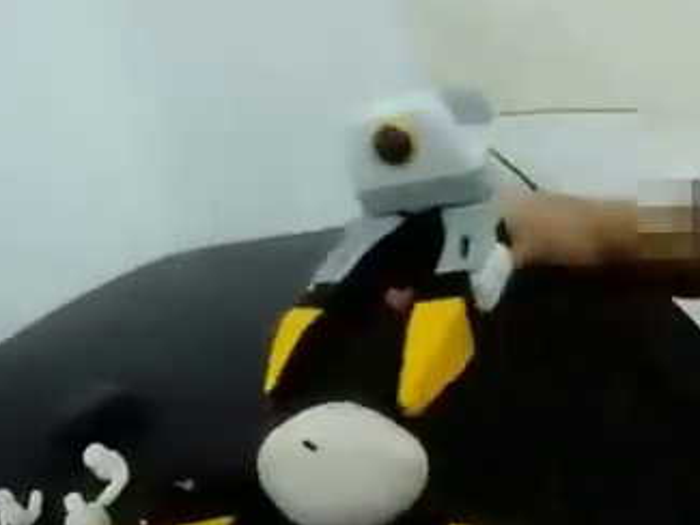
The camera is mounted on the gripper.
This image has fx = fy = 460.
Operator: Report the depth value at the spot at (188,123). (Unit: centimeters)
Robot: 71.6
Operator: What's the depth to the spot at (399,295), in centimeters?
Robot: 25.7
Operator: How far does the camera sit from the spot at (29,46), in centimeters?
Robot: 48.3
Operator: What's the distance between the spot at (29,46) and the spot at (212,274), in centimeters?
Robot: 44.8
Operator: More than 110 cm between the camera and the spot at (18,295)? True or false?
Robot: False
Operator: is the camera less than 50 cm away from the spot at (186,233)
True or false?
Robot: False
